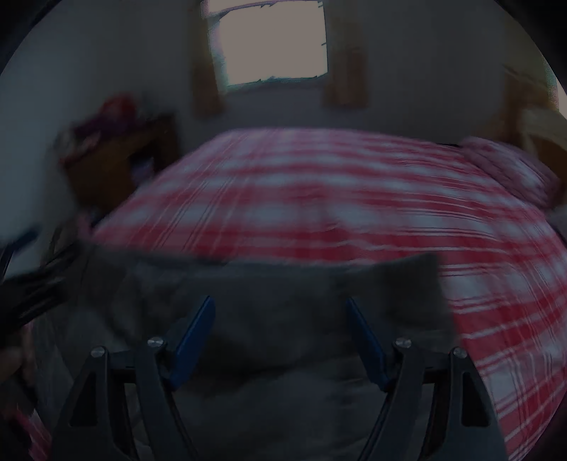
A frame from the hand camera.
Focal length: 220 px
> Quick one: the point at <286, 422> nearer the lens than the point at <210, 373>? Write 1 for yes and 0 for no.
1
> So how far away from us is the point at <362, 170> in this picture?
About 57.8 centimeters.
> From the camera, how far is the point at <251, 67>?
About 159.6 centimeters.
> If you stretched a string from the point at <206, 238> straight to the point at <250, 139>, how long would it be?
About 80.7 centimeters.
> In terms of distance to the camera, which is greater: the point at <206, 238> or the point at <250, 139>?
The point at <250, 139>.
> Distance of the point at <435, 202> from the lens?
About 41.7 centimeters.
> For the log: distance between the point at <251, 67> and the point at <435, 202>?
About 208.1 centimeters.
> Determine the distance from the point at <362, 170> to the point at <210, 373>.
About 61.2 centimeters.
